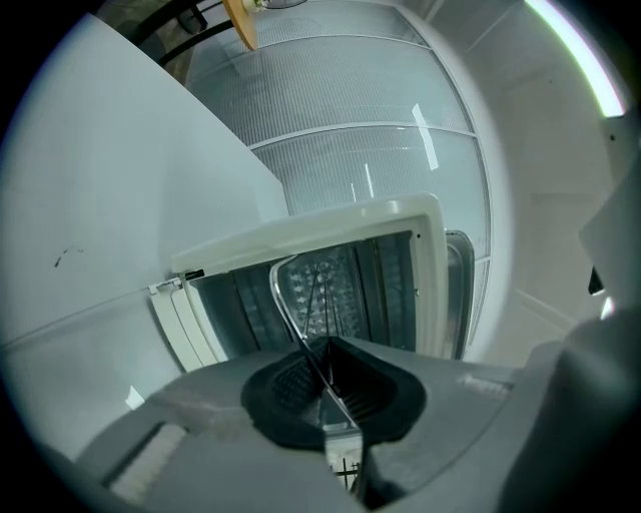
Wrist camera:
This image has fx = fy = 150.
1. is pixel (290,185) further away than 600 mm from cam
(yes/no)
yes
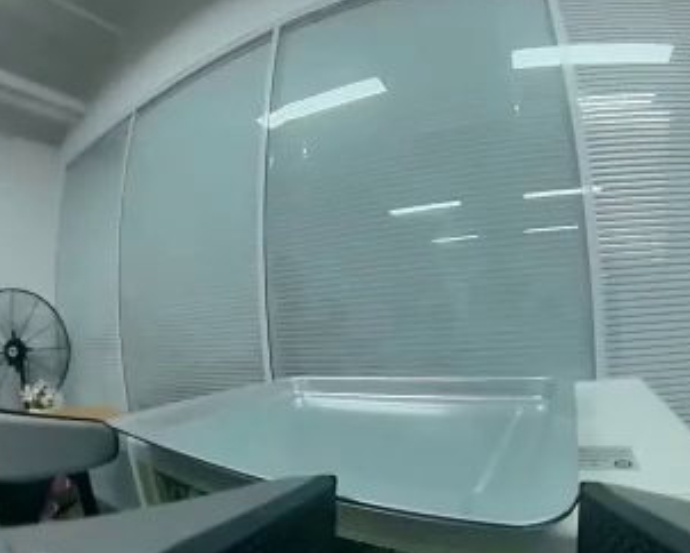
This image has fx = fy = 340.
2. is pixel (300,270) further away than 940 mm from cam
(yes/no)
yes
